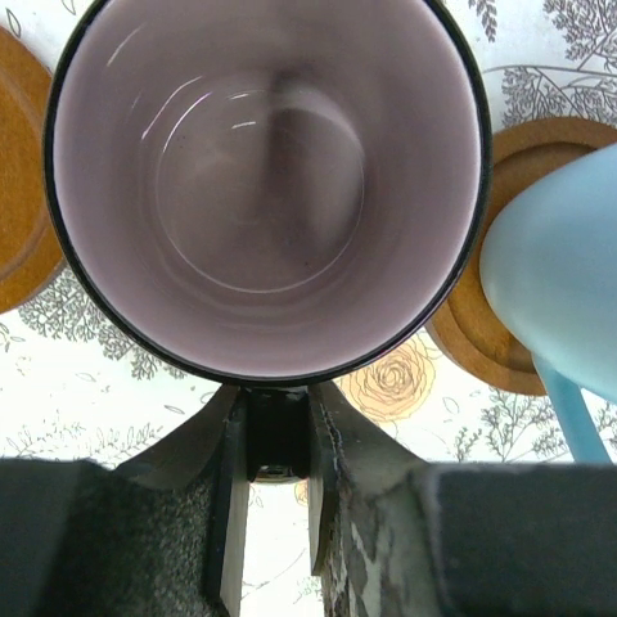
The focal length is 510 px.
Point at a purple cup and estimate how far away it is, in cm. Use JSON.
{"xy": [270, 166], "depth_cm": 14.6}
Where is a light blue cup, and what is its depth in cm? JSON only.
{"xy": [584, 257], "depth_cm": 12.3}
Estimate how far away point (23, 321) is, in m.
0.190
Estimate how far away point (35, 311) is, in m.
0.190
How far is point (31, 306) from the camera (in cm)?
19.0
